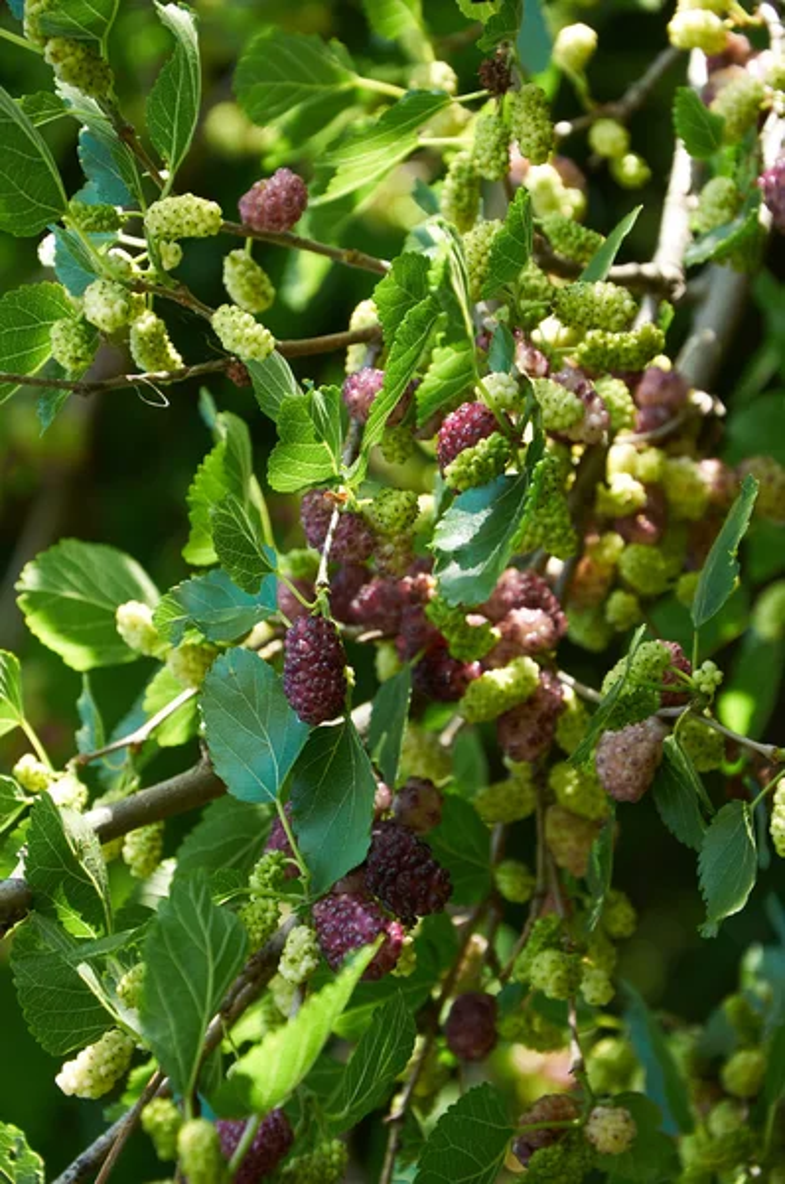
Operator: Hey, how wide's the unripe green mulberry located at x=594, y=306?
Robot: 12 mm.
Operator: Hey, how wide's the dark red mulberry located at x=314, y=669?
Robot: 14 mm.
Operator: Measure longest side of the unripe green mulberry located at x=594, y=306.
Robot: 20 mm.
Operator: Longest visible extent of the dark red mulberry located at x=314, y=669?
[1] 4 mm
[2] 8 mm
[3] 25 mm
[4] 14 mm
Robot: 3
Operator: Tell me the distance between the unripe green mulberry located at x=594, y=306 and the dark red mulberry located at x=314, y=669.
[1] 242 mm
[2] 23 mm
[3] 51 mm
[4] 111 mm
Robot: 4
